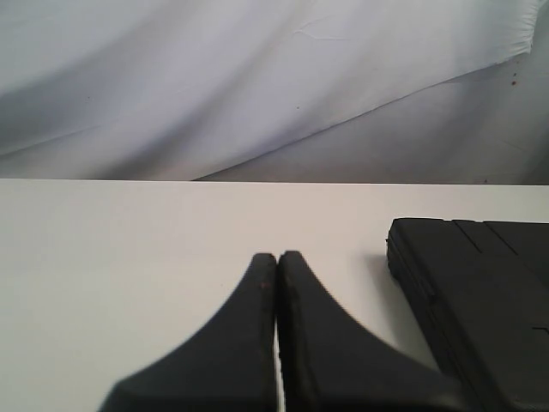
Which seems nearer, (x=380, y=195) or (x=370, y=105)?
(x=380, y=195)

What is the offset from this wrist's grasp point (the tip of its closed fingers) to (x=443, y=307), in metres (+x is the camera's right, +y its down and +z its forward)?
(0.145, 0.072, 0.248)

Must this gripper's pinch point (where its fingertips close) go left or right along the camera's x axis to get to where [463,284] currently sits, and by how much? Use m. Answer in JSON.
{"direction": "right", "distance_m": 0.172}

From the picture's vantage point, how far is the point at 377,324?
417mm

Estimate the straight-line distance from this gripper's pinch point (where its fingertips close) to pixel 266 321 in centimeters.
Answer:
4.0

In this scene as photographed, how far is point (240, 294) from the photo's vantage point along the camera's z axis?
91mm

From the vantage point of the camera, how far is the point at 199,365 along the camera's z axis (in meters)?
0.062

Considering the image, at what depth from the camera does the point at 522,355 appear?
30.9 cm

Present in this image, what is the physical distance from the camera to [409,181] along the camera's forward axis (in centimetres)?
106.7

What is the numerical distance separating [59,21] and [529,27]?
3.182 ft

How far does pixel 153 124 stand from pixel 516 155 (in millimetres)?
882

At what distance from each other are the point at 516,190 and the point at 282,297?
766 mm

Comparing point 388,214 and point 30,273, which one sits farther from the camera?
point 388,214

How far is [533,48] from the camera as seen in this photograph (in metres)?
0.959

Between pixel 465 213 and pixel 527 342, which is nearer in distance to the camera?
pixel 527 342

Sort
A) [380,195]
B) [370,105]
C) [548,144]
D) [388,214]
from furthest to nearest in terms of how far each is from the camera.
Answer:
1. [548,144]
2. [370,105]
3. [380,195]
4. [388,214]

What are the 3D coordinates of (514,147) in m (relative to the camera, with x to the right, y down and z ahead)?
(0.600, -0.099, 1.060)

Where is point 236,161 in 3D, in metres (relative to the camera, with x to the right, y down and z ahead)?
(-0.083, -0.058, 0.961)

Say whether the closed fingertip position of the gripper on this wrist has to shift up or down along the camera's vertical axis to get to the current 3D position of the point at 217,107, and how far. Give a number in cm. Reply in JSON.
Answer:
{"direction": "up", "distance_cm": 20.0}

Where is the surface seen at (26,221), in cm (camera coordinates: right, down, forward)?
(-32.5, 4.5, 56.2)

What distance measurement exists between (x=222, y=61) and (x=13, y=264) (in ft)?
1.790

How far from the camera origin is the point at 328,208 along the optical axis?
64.1cm

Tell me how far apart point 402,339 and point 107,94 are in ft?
2.347

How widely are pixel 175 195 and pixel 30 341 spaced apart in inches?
12.21

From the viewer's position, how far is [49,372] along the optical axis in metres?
0.348

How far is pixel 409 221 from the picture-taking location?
0.502 m

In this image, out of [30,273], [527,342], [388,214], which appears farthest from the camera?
[388,214]
